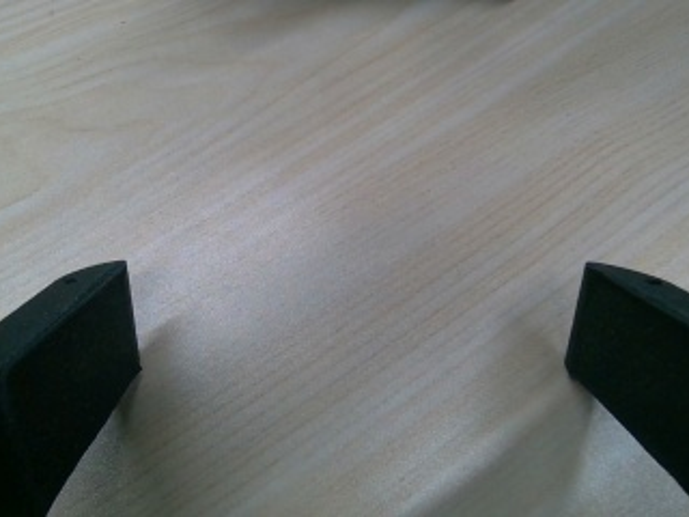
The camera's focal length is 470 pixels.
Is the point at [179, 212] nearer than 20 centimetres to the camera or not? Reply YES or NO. YES
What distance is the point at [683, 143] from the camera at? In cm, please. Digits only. 17.8
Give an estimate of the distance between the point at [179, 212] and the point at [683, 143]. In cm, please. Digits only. 18.1
